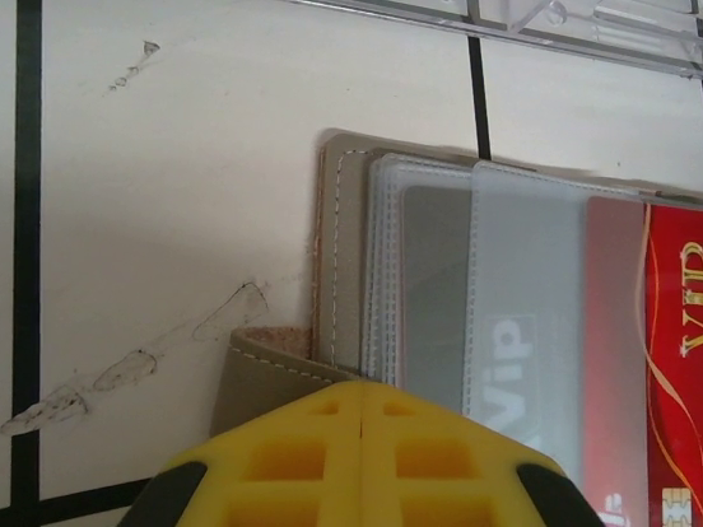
How far must you still advance to be level with the silver Vip card at x=525, y=298? Answer in a sentence. I'd say 2.6 centimetres.
quick check: the red card at x=701, y=349 left or right of the tool tip
Tell me briefly. Right, as far as I can tell.
Align with the silver Vip card at x=525, y=298: left or right? Tell me briefly. Right, that's it.
how far do the fingers have to go forward to get to the red card at x=701, y=349
Tell me briefly. Still 3.2 centimetres.
how much up/down does the arm need to go, in the gripper's frame, to face the silver Vip card at x=525, y=298 straight on
Tell me briefly. Estimate: 0.7 centimetres up.
